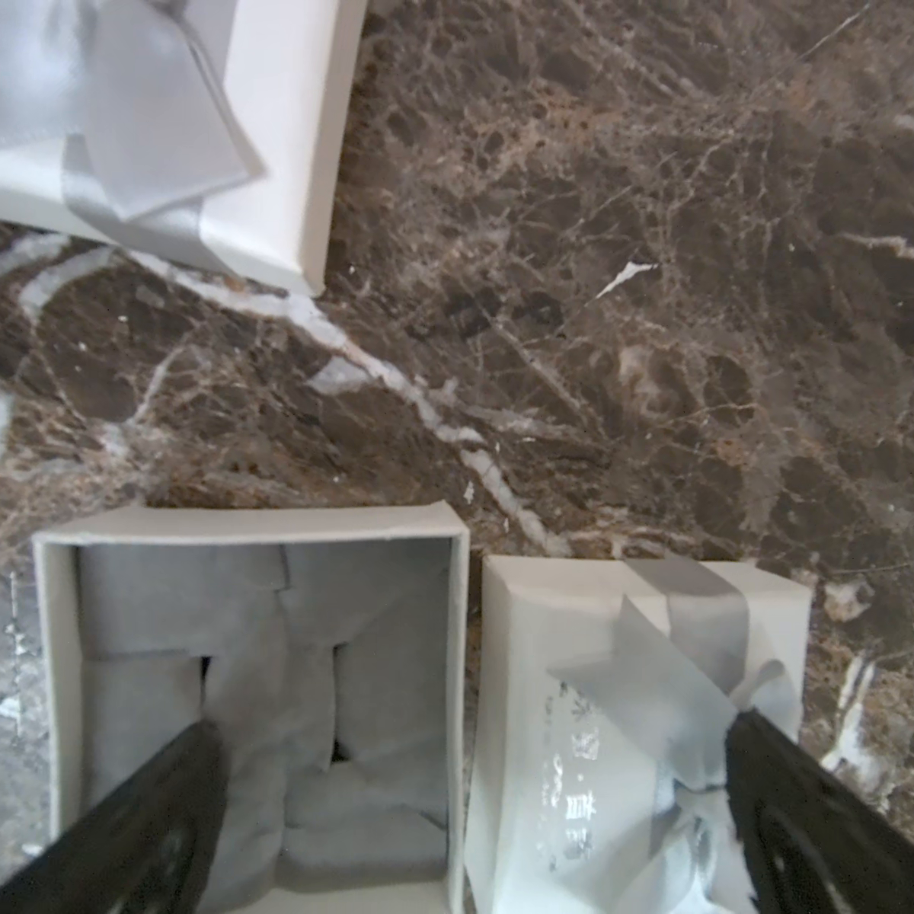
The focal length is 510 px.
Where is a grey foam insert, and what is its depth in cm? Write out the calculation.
Pixel: (162, 598)
Endpoints: (181, 545), (183, 651)
Span in pixels = √((183 − 181)² + (651 − 545)²) = 106 px
Actual span ≈ 1.8 cm
Depth = focal length × actual span ÷ span in pixels = 510 × 1.8 ÷ 106 = 8.7 cm
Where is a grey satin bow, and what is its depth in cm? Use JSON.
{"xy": [10, 71], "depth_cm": 7.4}
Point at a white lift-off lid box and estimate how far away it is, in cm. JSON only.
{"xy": [65, 664], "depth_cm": 8.6}
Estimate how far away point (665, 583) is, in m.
0.121
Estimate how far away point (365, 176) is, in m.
0.122
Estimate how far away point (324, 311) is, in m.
0.122
